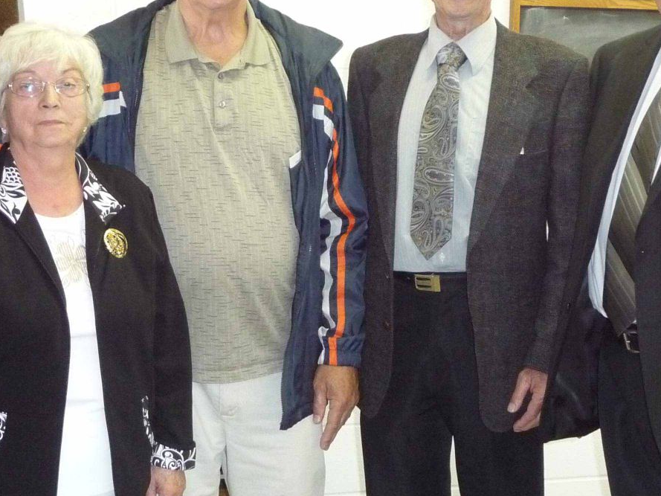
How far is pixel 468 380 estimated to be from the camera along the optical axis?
2.16m

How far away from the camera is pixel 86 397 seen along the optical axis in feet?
5.67

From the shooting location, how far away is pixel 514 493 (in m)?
2.21

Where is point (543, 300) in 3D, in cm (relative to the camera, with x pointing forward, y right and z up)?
(216, 42, -10)

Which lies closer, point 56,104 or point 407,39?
point 56,104

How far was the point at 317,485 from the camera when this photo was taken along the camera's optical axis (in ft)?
7.23

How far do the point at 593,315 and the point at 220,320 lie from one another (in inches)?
28.3

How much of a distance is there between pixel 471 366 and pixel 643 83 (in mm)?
632

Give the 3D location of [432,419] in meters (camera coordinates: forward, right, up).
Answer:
(2.25, 0.21, -0.35)

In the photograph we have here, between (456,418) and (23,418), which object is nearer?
(23,418)

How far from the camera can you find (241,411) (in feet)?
6.90

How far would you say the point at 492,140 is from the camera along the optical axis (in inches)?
83.5

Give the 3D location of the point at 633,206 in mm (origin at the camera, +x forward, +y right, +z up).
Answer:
(1982, 542, 75)

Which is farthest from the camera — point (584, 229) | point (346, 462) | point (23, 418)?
point (346, 462)

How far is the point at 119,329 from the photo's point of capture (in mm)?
1744

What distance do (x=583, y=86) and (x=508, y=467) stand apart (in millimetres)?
773

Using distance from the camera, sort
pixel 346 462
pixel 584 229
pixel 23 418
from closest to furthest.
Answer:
pixel 23 418, pixel 584 229, pixel 346 462

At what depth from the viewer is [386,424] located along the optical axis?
7.34ft

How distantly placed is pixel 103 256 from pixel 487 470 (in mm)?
924

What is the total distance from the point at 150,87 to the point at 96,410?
0.66m

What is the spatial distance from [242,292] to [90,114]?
448mm

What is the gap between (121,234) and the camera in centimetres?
181

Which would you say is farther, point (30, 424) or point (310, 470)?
point (310, 470)
